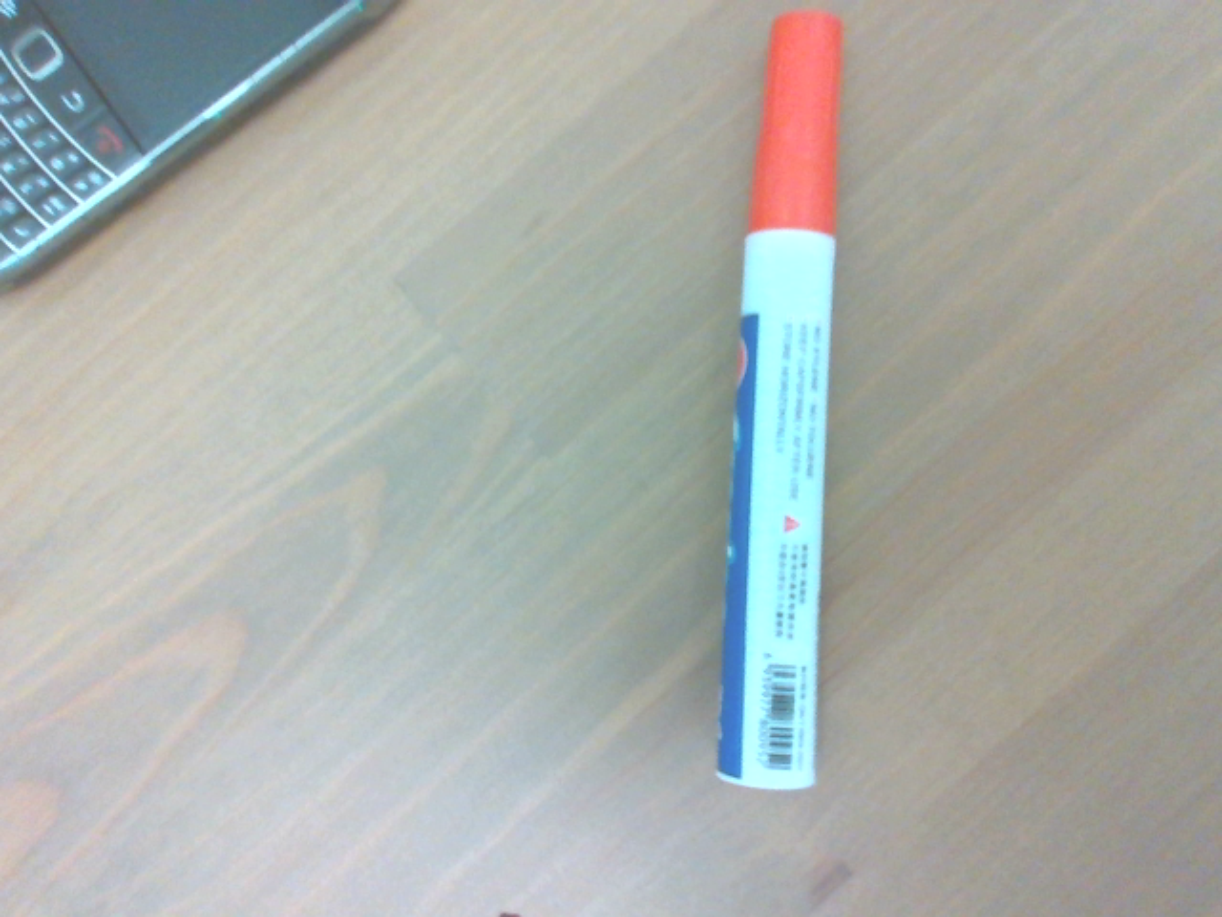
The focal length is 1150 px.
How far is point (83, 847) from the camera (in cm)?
21.0
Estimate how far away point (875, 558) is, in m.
0.21
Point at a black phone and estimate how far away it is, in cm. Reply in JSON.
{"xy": [111, 85], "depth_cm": 20.9}
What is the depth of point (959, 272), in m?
0.21
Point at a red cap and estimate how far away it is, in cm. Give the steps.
Position in the image: (795, 167)
Opposite edges: (763, 120), (835, 123)
Span in the image = sqrt((835 - 763)^2 + (123 - 120)^2) = 72 px
Physical span ≈ 1.2 cm
Distance from the camera = focal length * physical span / span in the image = 1150 * 1.2 / 72 = 19.2 cm
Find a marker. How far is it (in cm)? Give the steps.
Position in the image: (770, 663)
Opposite edges: (737, 398), (827, 401)
Span in the image = sqrt((827 - 737)^2 + (401 - 398)^2) = 90 px
Physical span ≈ 1.5 cm
Distance from the camera = focal length * physical span / span in the image = 1150 * 1.5 / 90 = 19.2 cm
